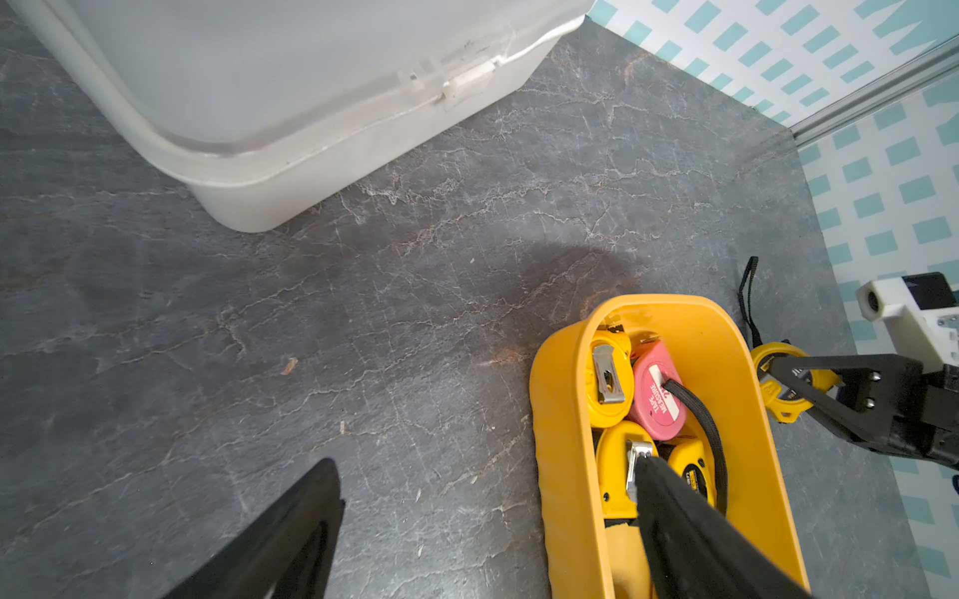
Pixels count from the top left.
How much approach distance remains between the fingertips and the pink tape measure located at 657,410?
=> 117 mm.
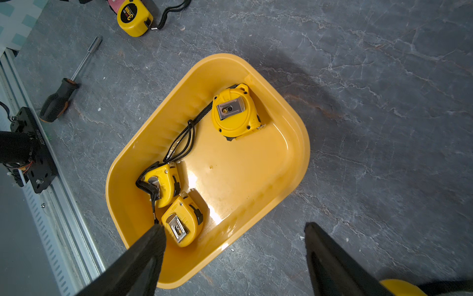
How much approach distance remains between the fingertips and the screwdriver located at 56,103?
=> 266 mm.
